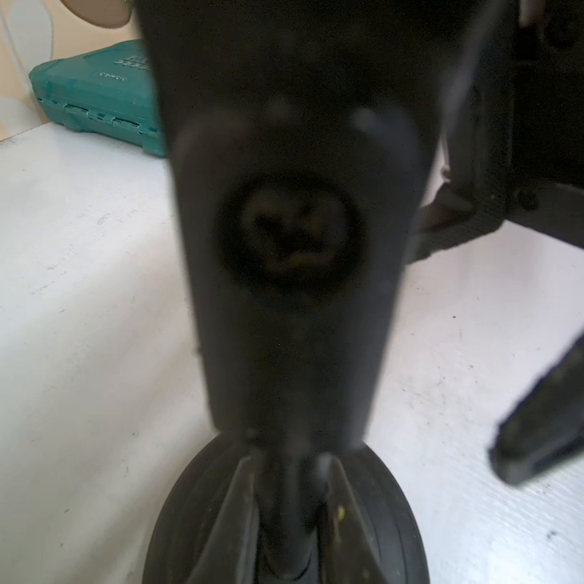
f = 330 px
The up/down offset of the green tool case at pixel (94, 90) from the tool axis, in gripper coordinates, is 11 cm up.
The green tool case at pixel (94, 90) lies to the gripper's left.
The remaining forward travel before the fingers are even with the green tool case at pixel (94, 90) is 34 cm.
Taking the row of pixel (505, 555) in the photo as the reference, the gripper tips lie above it.
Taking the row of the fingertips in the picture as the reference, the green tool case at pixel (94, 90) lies above it.
